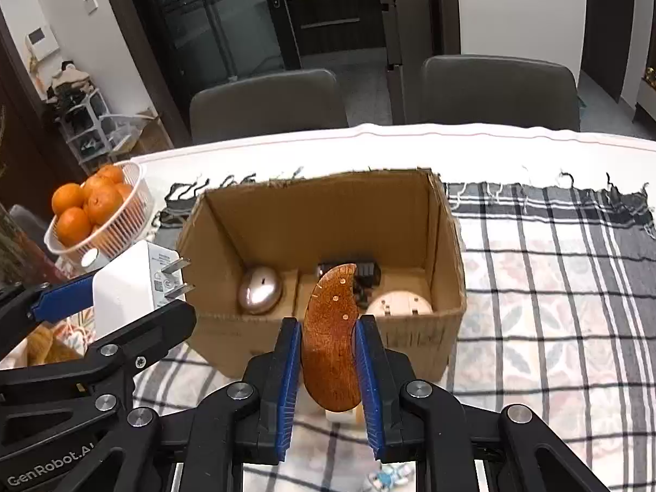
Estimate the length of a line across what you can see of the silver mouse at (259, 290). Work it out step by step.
Real span ≈ 5.1 cm
Opposite edges: (239, 290), (282, 290)
Apparent span = 282 - 239 = 43 px
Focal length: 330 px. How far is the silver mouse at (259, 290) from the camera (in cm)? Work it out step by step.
Distance = focal length × real span / apparent span = 330 × 5.1 / 43 = 39.1 cm
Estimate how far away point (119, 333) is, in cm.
10.5
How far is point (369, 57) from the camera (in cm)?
281.3
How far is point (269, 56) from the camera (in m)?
1.426
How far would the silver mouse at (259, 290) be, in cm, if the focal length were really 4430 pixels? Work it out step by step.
Distance = focal length × real span / apparent span = 4430 × 5.1 / 43 = 525.4 cm
